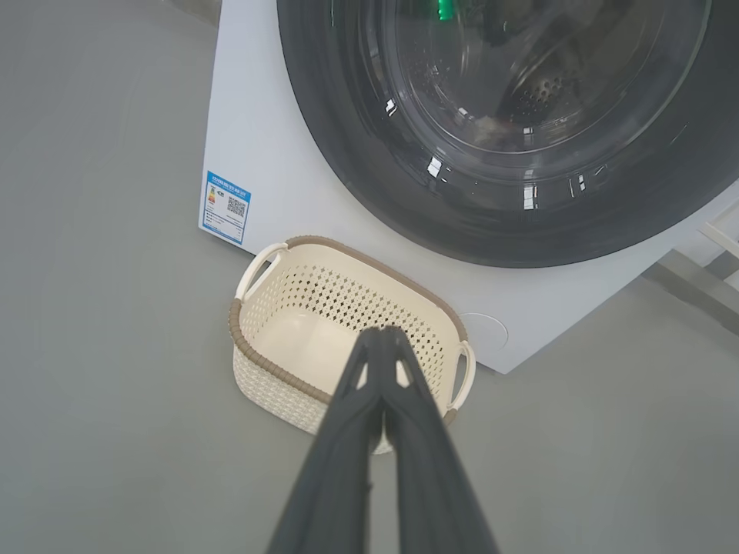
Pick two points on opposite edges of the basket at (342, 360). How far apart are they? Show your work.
Physical size ≈ 23.0 cm
Edges: (307, 431), (389, 268)
Apparent size = sqrt((389 - 307)^2 + (431 - 268)^2) = 182 px
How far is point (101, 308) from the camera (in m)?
0.45
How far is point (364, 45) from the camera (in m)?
0.37
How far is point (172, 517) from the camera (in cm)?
35.1
